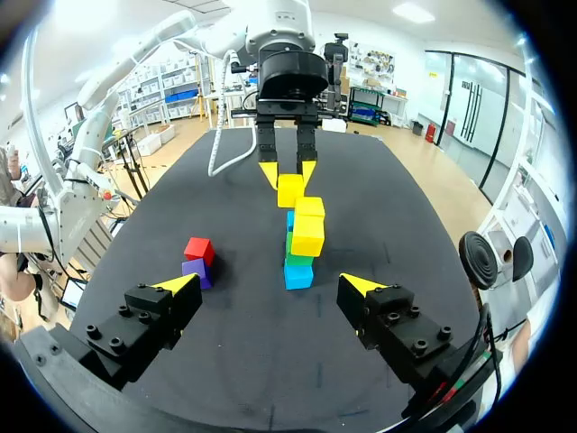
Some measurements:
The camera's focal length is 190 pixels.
From the camera's viewpoint, the farther of point (307, 85) and point (235, 99) is point (235, 99).
The picture puts point (414, 291) at a depth of 203 millimetres.
The camera sees point (316, 194) at a depth of 368 millimetres.
The camera's distance to point (231, 209) comes out to 337 millimetres.
Looking at point (276, 200) and point (187, 109), the one further back is point (187, 109).
